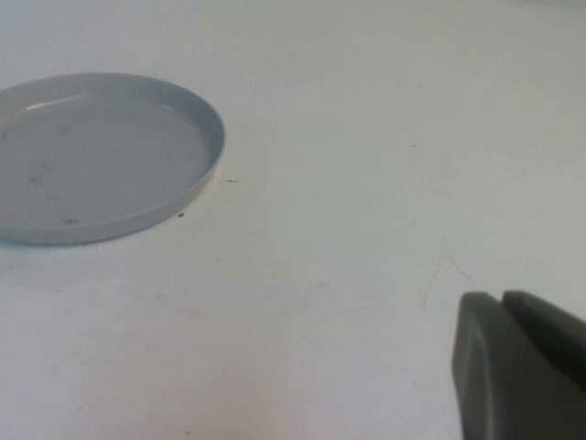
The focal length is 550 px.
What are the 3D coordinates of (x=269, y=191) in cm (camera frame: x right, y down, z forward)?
(-1.4, -2.7, 36.5)

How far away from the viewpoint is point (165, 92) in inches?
16.98

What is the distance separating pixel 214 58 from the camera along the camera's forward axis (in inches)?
20.11

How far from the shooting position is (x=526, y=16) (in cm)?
62.3

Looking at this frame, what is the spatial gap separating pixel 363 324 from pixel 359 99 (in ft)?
0.787

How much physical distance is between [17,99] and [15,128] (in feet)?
0.087

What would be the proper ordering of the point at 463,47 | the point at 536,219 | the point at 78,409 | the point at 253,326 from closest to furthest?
the point at 78,409 → the point at 253,326 → the point at 536,219 → the point at 463,47

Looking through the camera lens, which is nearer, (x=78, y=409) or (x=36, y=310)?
(x=78, y=409)

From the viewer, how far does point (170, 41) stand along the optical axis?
0.535 metres

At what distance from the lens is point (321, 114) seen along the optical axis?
1.455 feet

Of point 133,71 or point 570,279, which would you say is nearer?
point 570,279

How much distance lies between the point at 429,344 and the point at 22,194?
0.848 ft

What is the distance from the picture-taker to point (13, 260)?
309mm

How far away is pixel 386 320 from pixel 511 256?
94 mm

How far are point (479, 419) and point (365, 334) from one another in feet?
0.676

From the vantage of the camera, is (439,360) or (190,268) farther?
(190,268)

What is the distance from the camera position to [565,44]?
569mm

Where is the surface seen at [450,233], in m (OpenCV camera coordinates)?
(0.097, 0.001, 0.340)

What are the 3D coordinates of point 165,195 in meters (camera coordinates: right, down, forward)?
(-0.080, -0.023, 0.353)

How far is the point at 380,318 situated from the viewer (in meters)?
0.287

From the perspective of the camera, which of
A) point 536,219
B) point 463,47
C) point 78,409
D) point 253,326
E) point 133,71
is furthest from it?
point 463,47

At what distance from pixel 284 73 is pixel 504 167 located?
0.208 metres

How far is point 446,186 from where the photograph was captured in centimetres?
37.6
